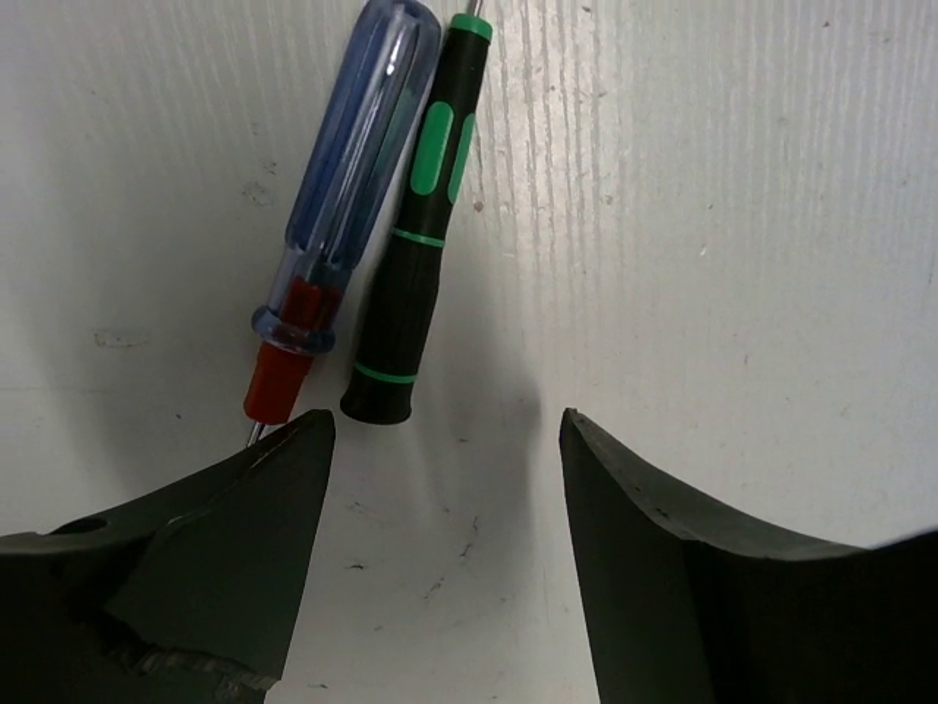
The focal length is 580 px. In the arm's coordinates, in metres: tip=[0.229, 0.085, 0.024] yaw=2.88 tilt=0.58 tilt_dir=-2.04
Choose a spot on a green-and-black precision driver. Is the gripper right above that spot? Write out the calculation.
Green-and-black precision driver: pixel (402, 299)
Going straight down, the gripper lands at: (440, 402)
Offset right in the picture ≈ -0.010 m
Offset up in the picture ≈ 0.033 m
Picture right, in the arm's axes = (cos(yaw), sin(yaw)) = (cos(2.88), sin(2.88)) = (-0.966, 0.259)
Picture up, in the arm's axes = (-sin(yaw), cos(yaw)) = (-0.259, -0.966)
Move = offset right × picture right + offset up × picture up = -0.010 × (-0.966, 0.259) + 0.033 × (-0.259, -0.966) = (0.001, -0.034) m
Goal = tip + move = (0.229, 0.085) + (0.001, -0.034) = (0.230, 0.051) m
Length of the move = √(0.001² + (-0.034)²) = 0.034 m
Lined up (within 0.02 m)? 0.034 ≥ 0.02, so no
